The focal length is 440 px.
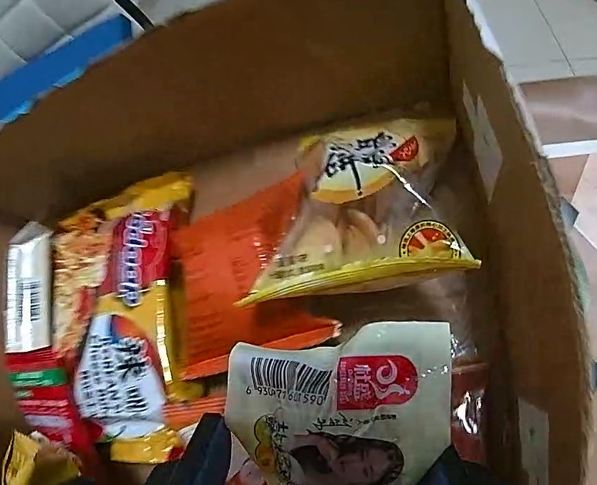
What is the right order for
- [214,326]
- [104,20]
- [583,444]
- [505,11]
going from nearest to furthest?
[583,444] → [214,326] → [104,20] → [505,11]

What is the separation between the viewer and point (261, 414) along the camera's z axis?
107 millimetres

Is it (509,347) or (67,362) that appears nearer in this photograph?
(509,347)

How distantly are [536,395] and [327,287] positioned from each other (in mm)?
95

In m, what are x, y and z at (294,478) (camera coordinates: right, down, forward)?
(-0.002, 0.060, 0.101)

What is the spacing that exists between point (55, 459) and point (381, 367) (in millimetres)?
173

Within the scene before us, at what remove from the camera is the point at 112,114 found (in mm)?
224

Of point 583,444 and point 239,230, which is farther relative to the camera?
point 239,230

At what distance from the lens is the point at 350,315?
229 millimetres

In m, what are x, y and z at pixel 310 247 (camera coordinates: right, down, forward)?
(0.005, 0.002, 0.189)

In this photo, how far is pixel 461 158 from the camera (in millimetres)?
234

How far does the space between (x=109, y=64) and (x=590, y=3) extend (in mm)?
1305

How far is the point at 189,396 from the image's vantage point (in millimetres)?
229

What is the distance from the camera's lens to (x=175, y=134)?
0.256m

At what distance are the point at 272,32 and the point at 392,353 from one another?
16.1 cm

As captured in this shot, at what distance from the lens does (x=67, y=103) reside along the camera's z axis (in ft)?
0.674

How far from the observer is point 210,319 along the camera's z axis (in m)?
0.217

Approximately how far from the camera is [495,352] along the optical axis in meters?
0.205

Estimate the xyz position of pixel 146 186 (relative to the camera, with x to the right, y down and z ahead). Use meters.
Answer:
(-0.101, -0.039, 0.283)

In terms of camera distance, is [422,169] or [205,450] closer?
[205,450]

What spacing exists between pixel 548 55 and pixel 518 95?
1.072 metres

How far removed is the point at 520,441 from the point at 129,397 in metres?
0.212

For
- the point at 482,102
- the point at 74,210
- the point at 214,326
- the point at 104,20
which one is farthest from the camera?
the point at 104,20
